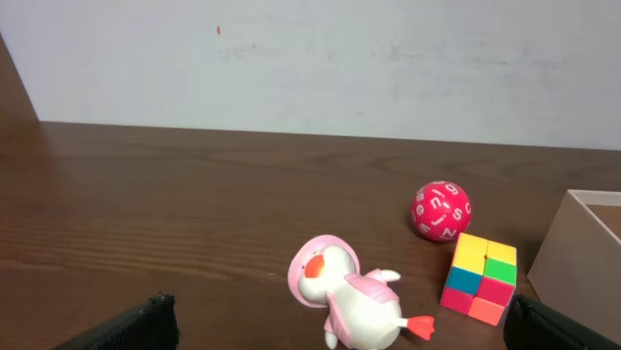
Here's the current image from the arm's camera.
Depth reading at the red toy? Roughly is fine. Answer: 34 cm.
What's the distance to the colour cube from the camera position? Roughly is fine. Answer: 28 cm.
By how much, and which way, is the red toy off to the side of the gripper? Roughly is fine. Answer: 10 cm to the right.
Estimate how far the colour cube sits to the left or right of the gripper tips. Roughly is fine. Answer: 12 cm to the right.
